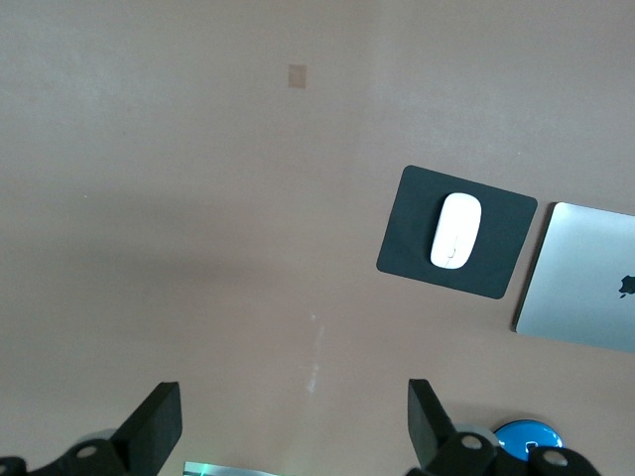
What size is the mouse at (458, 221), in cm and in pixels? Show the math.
Real size ≈ 11.2 cm
Edges: (447, 268), (466, 193)
Apparent size = √((466 - 447)² + (268 - 193)²) = 77 px
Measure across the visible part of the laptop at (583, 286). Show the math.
Real size ≈ 21.1 cm
Edges: (574, 341), (596, 209)
Apparent size = √((596 - 574)² + (341 - 209)²) = 134 px
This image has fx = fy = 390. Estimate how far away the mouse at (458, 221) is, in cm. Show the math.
Distance = focal length · real size / apparent size = 390 · 11.2 / 77 = 56.7 cm
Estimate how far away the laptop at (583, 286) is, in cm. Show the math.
Distance = focal length · real size / apparent size = 390 · 21.1 / 134 = 61.4 cm
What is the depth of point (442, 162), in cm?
55.0
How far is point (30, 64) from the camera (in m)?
0.511
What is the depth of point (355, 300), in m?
0.593
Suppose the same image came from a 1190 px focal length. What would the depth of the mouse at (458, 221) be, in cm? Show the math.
Distance = focal length · real size / apparent size = 1190 · 11.2 / 77 = 173.1 cm
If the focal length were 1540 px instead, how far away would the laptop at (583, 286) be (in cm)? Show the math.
Distance = focal length · real size / apparent size = 1540 · 21.1 / 134 = 242.5 cm
